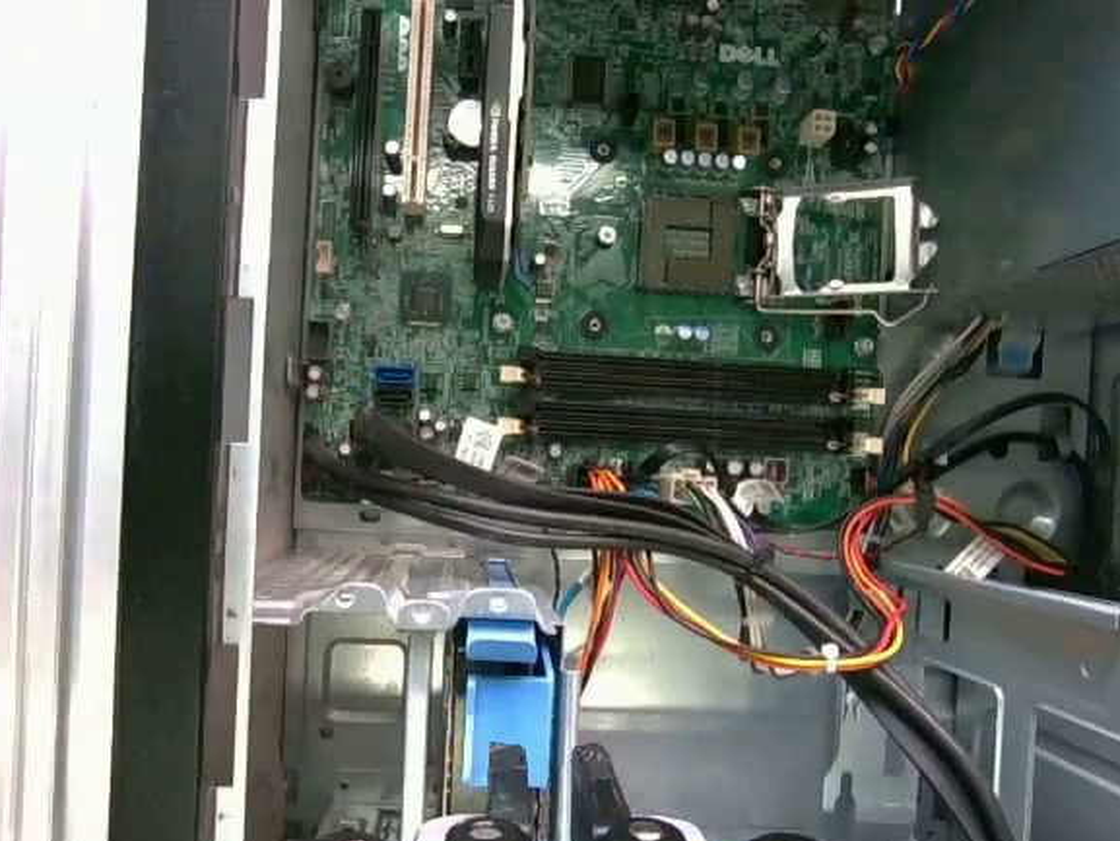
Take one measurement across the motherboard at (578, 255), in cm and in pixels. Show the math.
True size: about 24.3 cm
Edge pixels: (311, 249), (893, 263)
Size in pixels = sqrt((893 - 311)^2 + (263 - 249)^2) = 582 px
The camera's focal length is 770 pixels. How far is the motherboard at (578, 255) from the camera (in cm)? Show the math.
Depth = focal length * true size / size in pixels = 770 * 24.3 / 582 = 32.1 cm
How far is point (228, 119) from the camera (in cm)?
16.3
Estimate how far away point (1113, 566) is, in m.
0.327
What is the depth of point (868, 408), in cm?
32.6
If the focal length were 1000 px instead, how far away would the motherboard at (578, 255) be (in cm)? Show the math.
Depth = focal length * true size / size in pixels = 1000 * 24.3 / 582 = 41.8 cm
